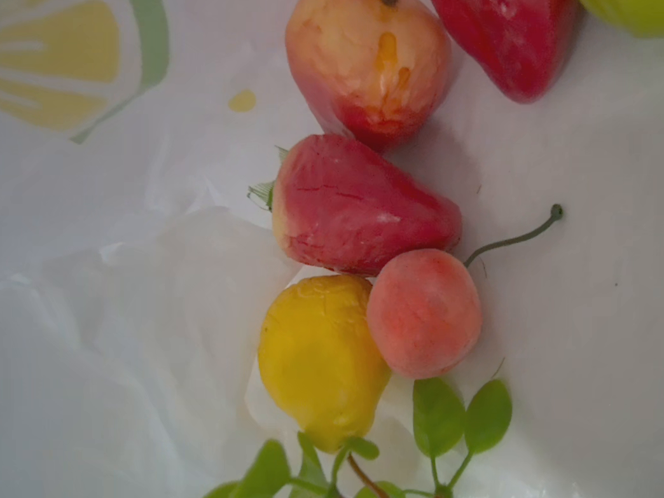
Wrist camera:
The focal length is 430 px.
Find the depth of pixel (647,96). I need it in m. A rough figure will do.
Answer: Along the camera's viewing axis, pixel (647,96) is 0.11m out.
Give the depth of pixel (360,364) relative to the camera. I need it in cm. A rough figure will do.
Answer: From the lens, pixel (360,364) is about 13cm away.
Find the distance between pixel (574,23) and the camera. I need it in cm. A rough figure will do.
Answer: From where the picture was taken, pixel (574,23) is about 12cm away.
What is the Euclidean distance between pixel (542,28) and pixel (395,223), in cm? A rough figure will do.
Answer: The actual distance between pixel (542,28) and pixel (395,223) is close to 6cm.
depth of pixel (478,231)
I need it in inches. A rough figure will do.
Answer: The depth of pixel (478,231) is 6in.
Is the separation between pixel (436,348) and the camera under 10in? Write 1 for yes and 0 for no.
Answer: 1
